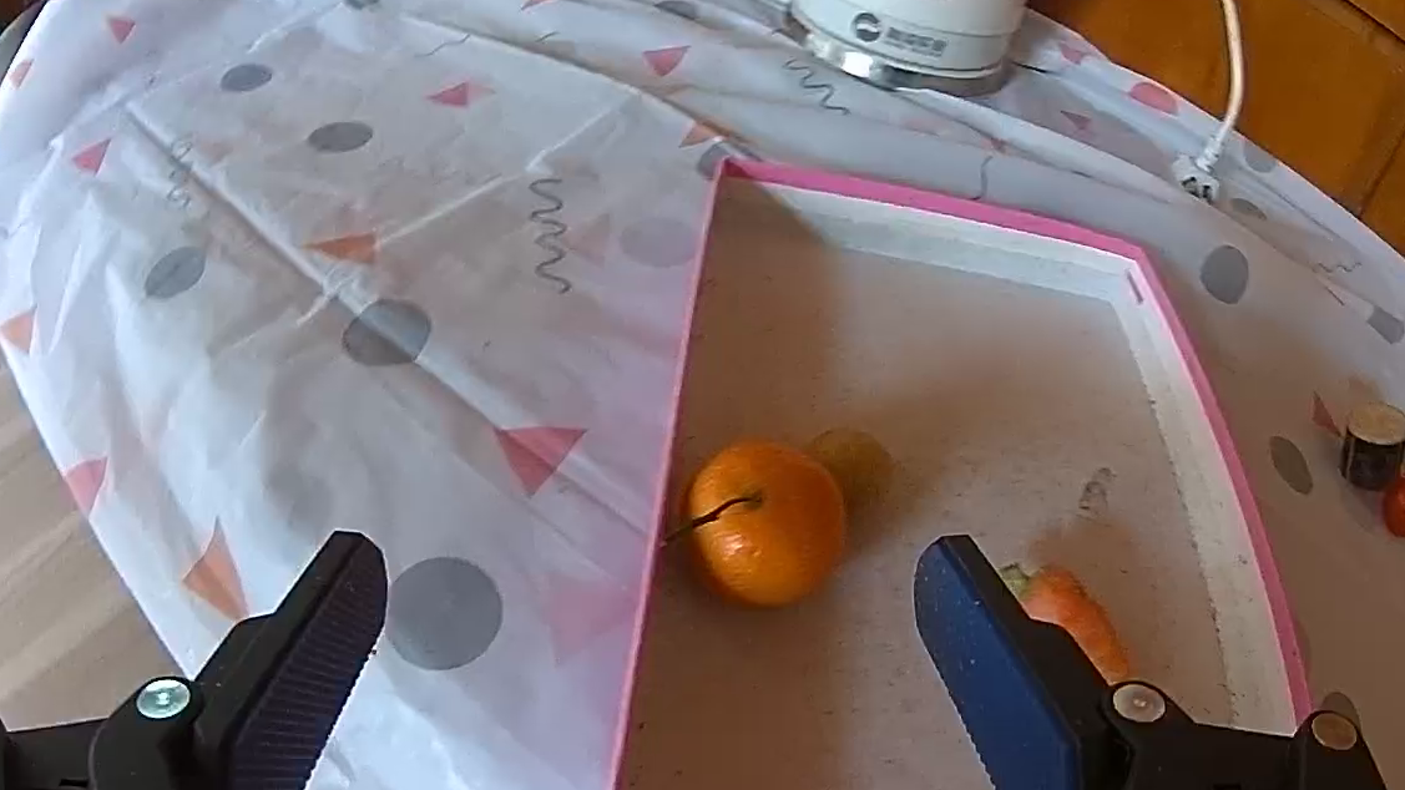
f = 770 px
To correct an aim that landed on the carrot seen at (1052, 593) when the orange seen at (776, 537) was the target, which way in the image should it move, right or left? Left
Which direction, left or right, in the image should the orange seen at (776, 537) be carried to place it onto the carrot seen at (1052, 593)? Right
